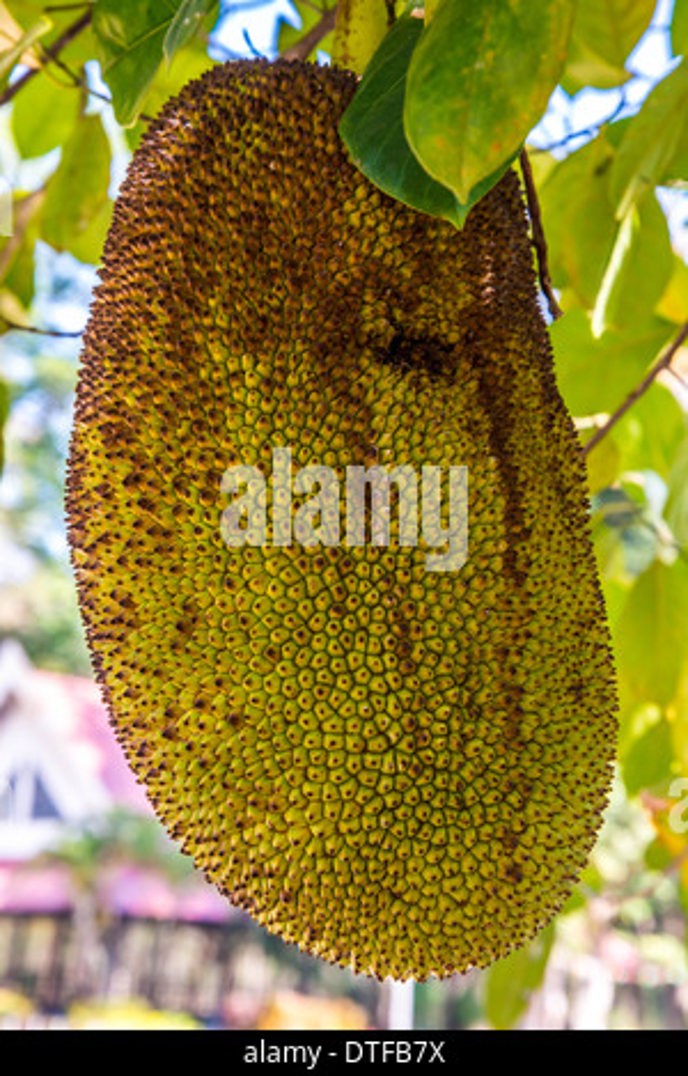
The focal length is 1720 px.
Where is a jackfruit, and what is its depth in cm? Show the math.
Position in the image: (342, 645)
Edge pixels: (232, 67), (439, 976)
Size in the image = sqrt((439 - 232)**2 + (976 - 67)**2) = 932 px
Real size ~ 40.9 cm
Distance = focal length * real size / size in the image = 1720 * 40.9 / 932 = 75.5 cm
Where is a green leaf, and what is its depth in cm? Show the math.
Position in the image: (388, 129)
Edge pixels: (384, 40), (413, 207)
Size in the image = sqrt((413 - 384)**2 + (207 - 40)**2) = 169 px
Real size ~ 7.2 cm
Distance = focal length * real size / size in the image = 1720 * 7.2 / 169 = 73.3 cm
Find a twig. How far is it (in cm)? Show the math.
Position in the image: (540, 237)
Edge pixels: (521, 150), (556, 320)
Size in the image = sqrt((556 - 521)**2 + (320 - 150)**2) = 174 px
Real size ~ 8.8 cm
Distance = focal length * real size / size in the image = 1720 * 8.8 / 174 = 87.0 cm
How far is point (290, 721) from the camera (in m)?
0.735
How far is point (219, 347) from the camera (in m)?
0.768
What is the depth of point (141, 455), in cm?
77.5
